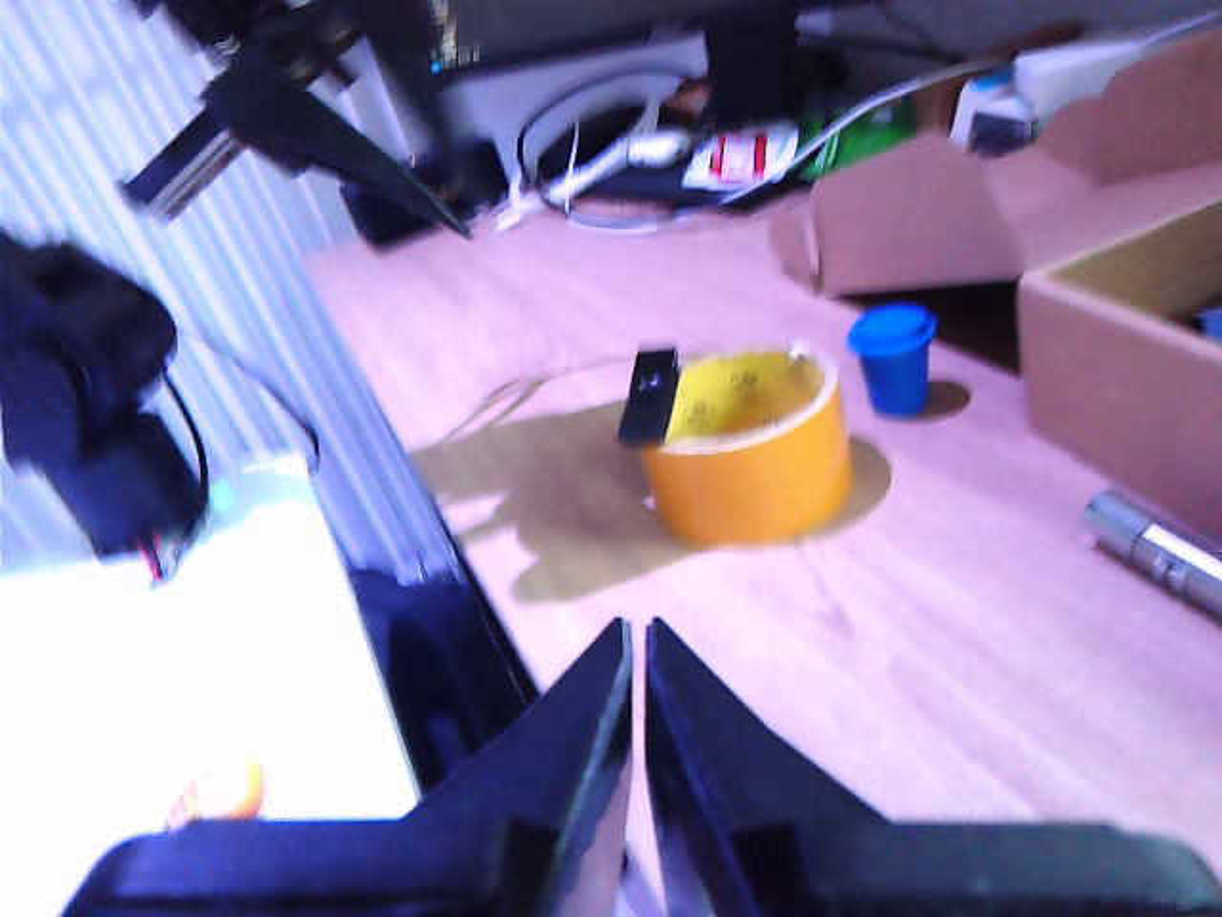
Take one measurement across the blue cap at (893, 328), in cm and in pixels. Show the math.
Real size ≈ 3.6 cm
Endpoints: (849, 337), (935, 320)
Apparent size = sqrt((935 - 849)^2 + (337 - 320)^2) = 88 px
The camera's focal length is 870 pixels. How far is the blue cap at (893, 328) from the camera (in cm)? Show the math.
Depth = focal length * real size / apparent size = 870 * 3.6 / 88 = 35.6 cm
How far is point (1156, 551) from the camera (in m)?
0.269
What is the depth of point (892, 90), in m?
0.690
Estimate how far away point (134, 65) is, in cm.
91.4
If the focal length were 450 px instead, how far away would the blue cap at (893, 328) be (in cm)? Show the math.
Depth = focal length * real size / apparent size = 450 * 3.6 / 88 = 18.4 cm
